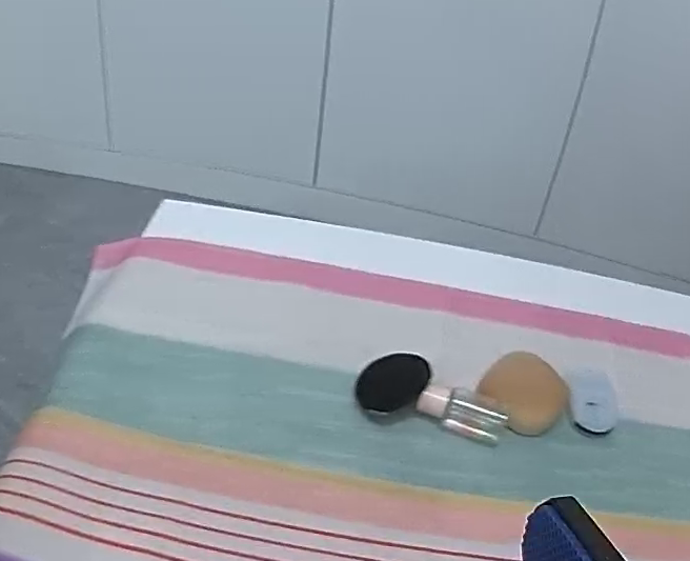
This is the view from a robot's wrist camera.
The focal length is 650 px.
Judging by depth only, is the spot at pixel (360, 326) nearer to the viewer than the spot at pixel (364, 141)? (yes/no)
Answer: yes
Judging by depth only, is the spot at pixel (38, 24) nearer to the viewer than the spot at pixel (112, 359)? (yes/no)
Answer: no
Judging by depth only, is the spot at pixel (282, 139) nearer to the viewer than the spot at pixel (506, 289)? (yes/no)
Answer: no
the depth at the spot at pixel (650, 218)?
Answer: approximately 121.4cm
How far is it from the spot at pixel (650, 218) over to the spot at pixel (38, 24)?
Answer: approximately 133.3cm
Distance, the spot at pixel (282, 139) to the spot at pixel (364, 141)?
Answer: approximately 16.7cm
